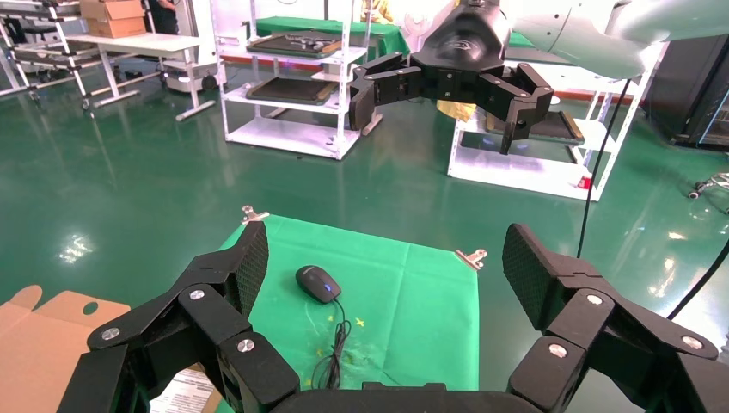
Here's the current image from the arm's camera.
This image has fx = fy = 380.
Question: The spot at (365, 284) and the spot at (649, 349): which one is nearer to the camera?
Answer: the spot at (649, 349)

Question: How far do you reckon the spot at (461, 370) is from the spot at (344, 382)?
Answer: 0.195 m

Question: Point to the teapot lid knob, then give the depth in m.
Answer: This photo doesn't show any teapot lid knob.

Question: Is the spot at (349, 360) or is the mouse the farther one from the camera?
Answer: the mouse

